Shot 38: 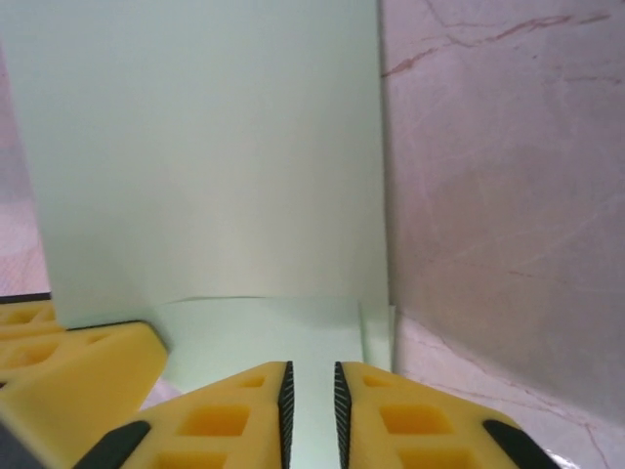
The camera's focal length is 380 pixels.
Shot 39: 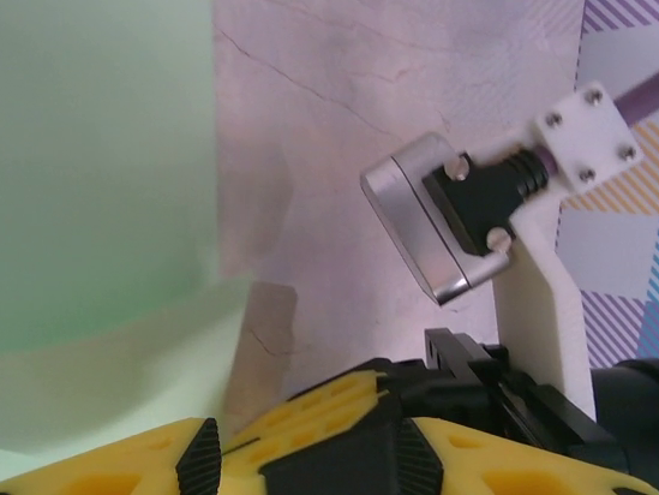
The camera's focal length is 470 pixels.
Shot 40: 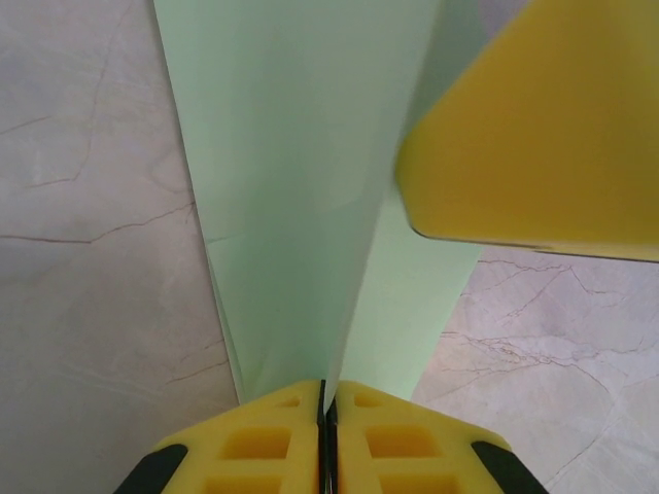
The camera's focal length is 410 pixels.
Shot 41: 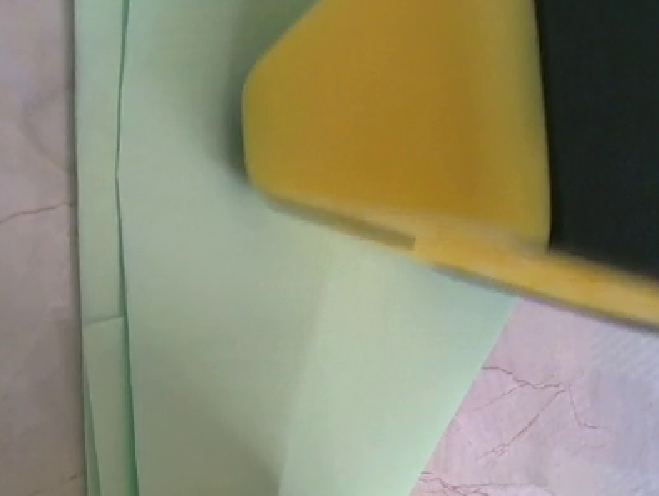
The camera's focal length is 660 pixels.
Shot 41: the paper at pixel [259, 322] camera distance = 9 centimetres
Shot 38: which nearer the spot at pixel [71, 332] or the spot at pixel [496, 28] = The spot at pixel [496, 28]
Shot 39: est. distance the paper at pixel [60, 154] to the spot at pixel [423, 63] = 17 centimetres
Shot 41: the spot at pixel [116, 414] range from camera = 7 centimetres
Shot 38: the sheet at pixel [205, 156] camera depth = 10 centimetres
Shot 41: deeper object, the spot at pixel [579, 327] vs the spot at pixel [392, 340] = The spot at pixel [579, 327]
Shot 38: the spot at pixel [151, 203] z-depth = 10 centimetres
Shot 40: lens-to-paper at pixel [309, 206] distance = 10 centimetres
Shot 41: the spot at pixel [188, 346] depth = 8 centimetres
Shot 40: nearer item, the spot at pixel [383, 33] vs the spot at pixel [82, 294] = The spot at pixel [82, 294]
